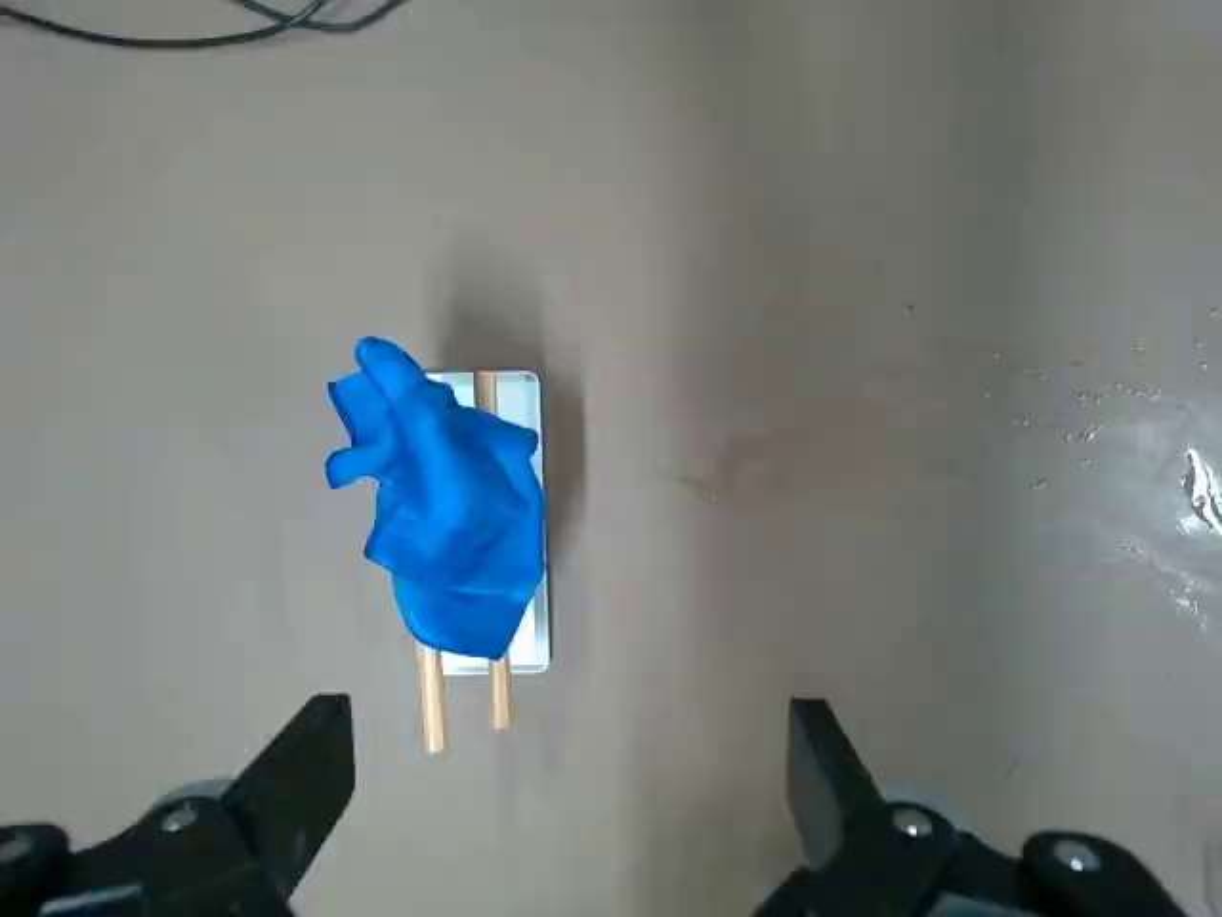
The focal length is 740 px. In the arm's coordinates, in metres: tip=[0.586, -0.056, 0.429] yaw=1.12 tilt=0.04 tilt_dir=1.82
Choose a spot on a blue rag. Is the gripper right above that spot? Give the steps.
Blue rag: at (455, 535)
Spot straight below the gripper: (594, 480)
Gap right in the image ≈ -0.076 m
Gap up in the image ≈ -0.012 m
Image right, in the arm's axes = (cos(yaw), sin(yaw)) = (cos(1.12), sin(1.12)) = (0.436, 0.900)
Image up, in the arm's axes = (-sin(yaw), cos(yaw)) = (-0.900, 0.436)
Move = gap right * image right + gap up * image up = -0.076 * (0.436, 0.900) + (-0.012) * (-0.900, 0.436) = (-0.022, -0.074) m
New position = tip + move = (0.586, -0.056) + (-0.022, -0.074) = (0.564, -0.130) m
Distance to move = sqrt((-0.022)^2 + (-0.074)^2) = 0.077 m
Lined up (within 0.02 m)? 0.077 >= 0.02, so no
